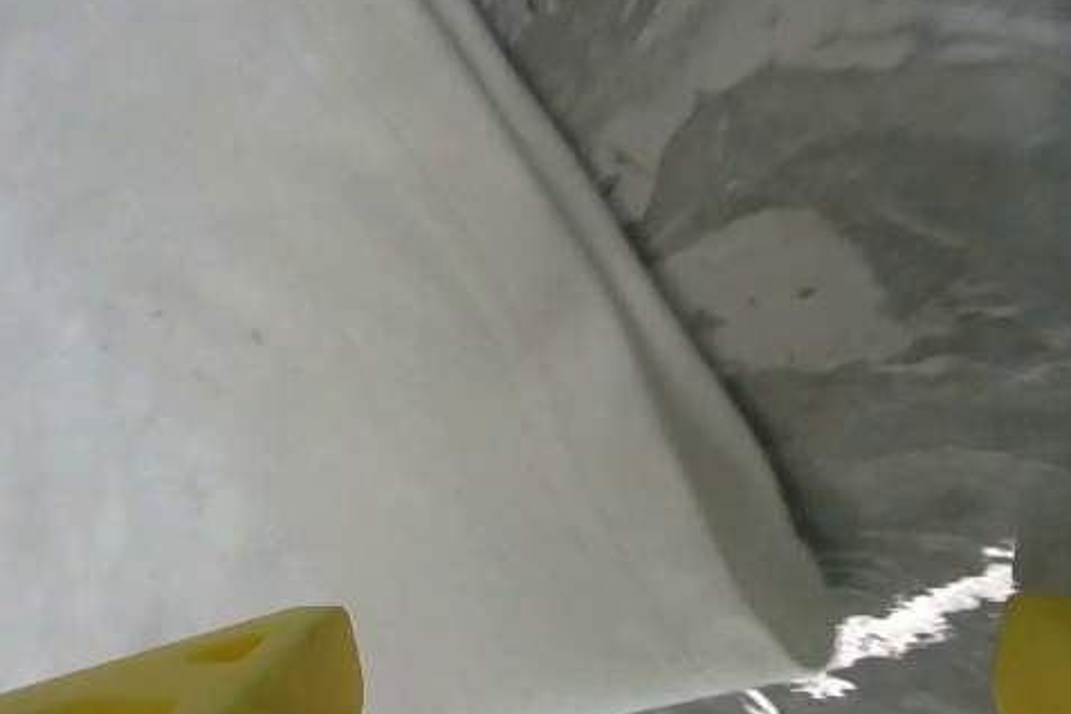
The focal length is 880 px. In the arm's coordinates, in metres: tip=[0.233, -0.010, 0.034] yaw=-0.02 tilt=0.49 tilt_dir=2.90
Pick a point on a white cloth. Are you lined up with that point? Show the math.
White cloth: at (308, 326)
Going straight down, the gripper lands at: (749, 544)
Error right in the picture: about -0.075 m
Error up in the picture: about 0.017 m
Picture right, in the arm's axes = (cos(yaw), sin(yaw)) = (cos(-0.02), sin(-0.02)) = (1.000, -0.020)
Picture up, in the arm's axes = (-sin(yaw), cos(yaw)) = (0.020, 1.000)
Move = error right * picture right + error up * picture up = -0.075 * (1.000, -0.020) + 0.017 * (0.020, 1.000) = (-0.075, 0.019) m
Target = tip + move = (0.233, -0.010) + (-0.075, 0.019) = (0.158, 0.009) m
Distance to move = sqrt((-0.075)^2 + 0.019^2) = 0.077 m
Lined up (within 0.02 m)? 0.077 >= 0.02, so no
